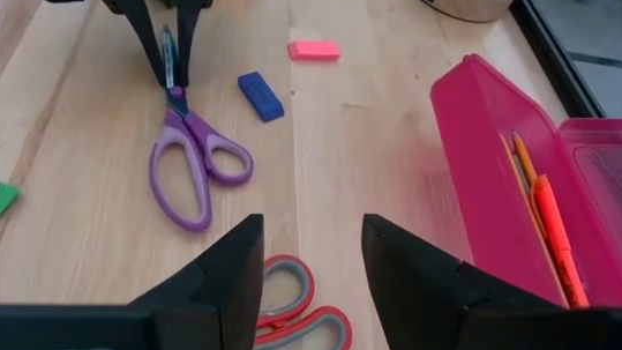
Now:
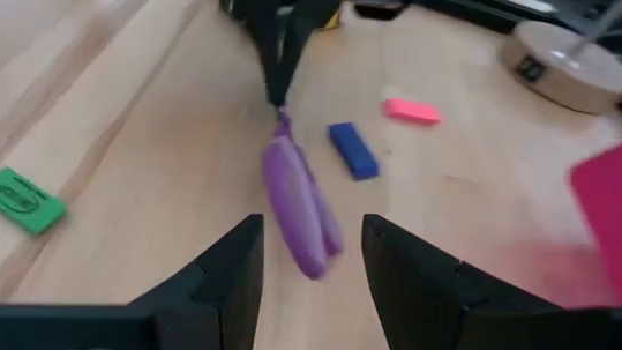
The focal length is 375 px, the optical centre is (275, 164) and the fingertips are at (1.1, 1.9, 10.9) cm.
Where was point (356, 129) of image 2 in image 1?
[262, 77]
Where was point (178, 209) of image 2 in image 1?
[112, 177]
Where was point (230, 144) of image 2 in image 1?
[151, 113]
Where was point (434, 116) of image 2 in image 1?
[334, 51]
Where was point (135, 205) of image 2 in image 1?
[76, 178]
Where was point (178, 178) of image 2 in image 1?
[109, 150]
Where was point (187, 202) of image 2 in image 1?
[119, 170]
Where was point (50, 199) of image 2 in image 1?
[2, 185]
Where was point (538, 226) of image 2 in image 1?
[422, 136]
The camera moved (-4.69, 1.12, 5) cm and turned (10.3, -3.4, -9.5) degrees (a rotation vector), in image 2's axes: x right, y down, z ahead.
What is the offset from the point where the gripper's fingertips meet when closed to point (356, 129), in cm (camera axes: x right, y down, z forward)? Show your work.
In image 1: (262, 77)
Lens distortion: small
Without the rotation = (262, 77) rotated by (-10.3, 3.4, 9.5) degrees = (293, 146)
Parallax in x = 293 - 356 = -63 px
Pixels from centre = 293 - 275 = 18 px
Depth = (focal length * move right - pixels from centre * move ahead) / parallax = (375 * (-4.69) - 18 * 5) / (-63) = (-1758.75 - 90) / (-63) = -1848.75 / (-63) = 29.3 cm
Right of the camera = (x - centre x) * depth / focal length = (356 - 275) * 29.3 / 375 = 6.3 cm
Down from the camera = (y - centre y) * depth / focal length = (129 - 164) * 29.3 / 375 = -2.7 cm
From the fingertips = (right, down, depth) - fingertips = (6.3, -2.7, 29.3) - (1.1, 1.9, 10.9) = (5.2, -4.6, 18.4) cm
Between the fingers? no
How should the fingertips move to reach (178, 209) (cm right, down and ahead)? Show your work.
In image 1: (112, 177)
Lens distortion: small
Without the rotation = (112, 177) rotated by (-10.3, 3.4, 9.5) degrees = (130, 219)
Parallax in x = 130 - 178 = -48 px
Pixels from centre = 130 - 275 = -145 px
Depth = (focal length * move right - pixels from centre * move ahead) / parallax = (375 * (-4.69) - (-145) * 5) / (-48) = (-1758.75 - (-725)) / (-48) = -1033.75 / (-48) = 21.5 cm
Right of the camera = (x - centre x) * depth / focal length = (178 - 275) * 21.5 / 375 = -5.6 cm
Down from the camera = (y - centre y) * depth / focal length = (209 - 164) * 21.5 / 375 = 2.6 cm
From the fingertips = (right, down, depth) - fingertips = (-5.6, 2.6, 21.5) - (1.1, 1.9, 10.9) = (-6.7, 0.7, 10.6) cm
Between the fingers? no
